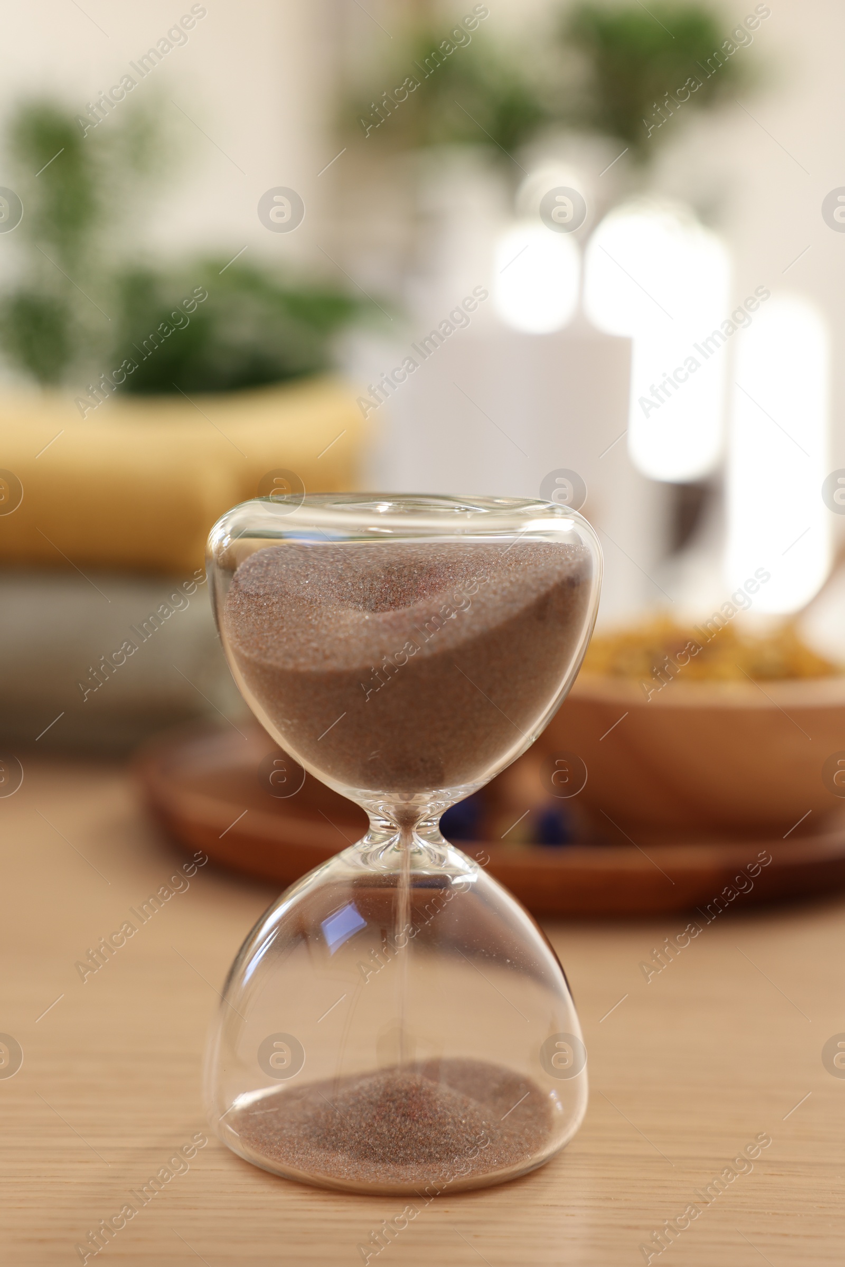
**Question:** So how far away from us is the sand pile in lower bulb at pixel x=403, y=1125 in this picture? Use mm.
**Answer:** About 306 mm.

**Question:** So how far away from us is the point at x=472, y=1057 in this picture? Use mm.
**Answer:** About 315 mm.

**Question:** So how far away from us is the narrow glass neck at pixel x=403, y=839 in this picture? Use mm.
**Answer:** About 316 mm.

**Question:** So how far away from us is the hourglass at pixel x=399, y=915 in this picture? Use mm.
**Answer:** About 313 mm.

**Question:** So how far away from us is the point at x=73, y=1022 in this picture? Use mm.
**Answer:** About 361 mm.

